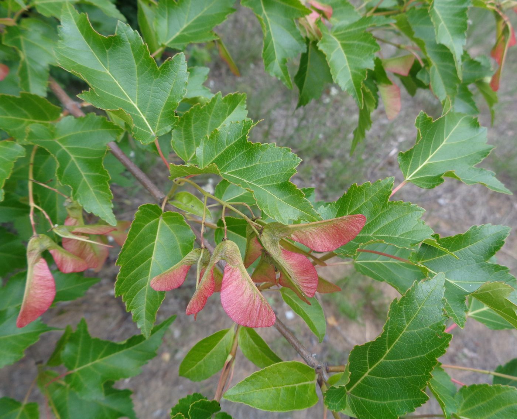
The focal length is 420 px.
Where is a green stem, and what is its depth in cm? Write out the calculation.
Location: (220, 201)
Edge pixels: (178, 178), (258, 233)
Apparent span = sqrt((258 - 178)**2 + (233 - 178)**2) = 97 px
True span ~ 2.8 cm
Depth = focal length * true span / apparent span = 420 * 2.8 / 97 = 12.1 cm
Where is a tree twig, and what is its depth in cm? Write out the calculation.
Location: (302, 350)
Edge pixels: (275, 321), (328, 379)
Apparent span = sqrt((328 - 275)**2 + (379 - 321)**2) = 79 px
True span ~ 2.5 cm
Depth = focal length * true span / apparent span = 420 * 2.5 / 79 = 13.3 cm
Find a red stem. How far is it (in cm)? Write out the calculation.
Location: (386, 255)
Edge pixels: (358, 249), (414, 263)
Apparent span = sqrt((414 - 358)**2 + (263 - 249)**2) = 58 px
True span ~ 1.8 cm
Depth = focal length * true span / apparent span = 420 * 1.8 / 58 = 13.0 cm
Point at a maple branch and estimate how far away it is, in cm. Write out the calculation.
Location: (198, 235)
Edge pixels: (51, 77), (326, 380)
Apparent span = sqrt((326 - 51)**2 + (380 - 77)**2) = 409 px
True span ~ 13.6 cm
Depth = focal length * true span / apparent span = 420 * 13.6 / 409 = 14.0 cm
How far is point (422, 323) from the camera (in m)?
0.11
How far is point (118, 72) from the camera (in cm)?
12.4
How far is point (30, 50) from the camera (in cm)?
15.6
